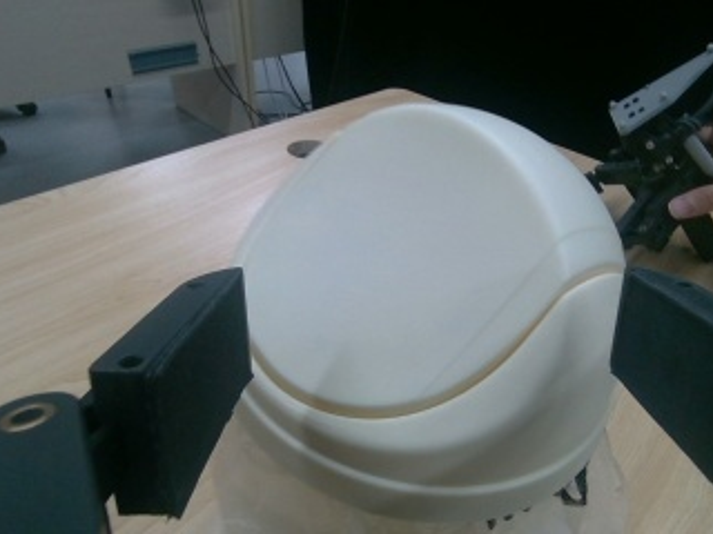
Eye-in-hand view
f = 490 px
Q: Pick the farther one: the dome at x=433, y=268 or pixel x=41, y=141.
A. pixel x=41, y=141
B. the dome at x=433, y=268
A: A. pixel x=41, y=141
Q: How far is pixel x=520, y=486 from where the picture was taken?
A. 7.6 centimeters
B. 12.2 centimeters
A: B. 12.2 centimeters
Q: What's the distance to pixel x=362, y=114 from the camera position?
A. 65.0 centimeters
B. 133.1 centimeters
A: A. 65.0 centimeters
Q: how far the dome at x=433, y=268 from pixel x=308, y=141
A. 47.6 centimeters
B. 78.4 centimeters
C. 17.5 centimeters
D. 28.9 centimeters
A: A. 47.6 centimeters
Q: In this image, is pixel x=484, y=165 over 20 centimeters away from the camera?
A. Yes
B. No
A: B. No
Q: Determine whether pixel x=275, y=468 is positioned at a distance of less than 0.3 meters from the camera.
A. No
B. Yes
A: B. Yes
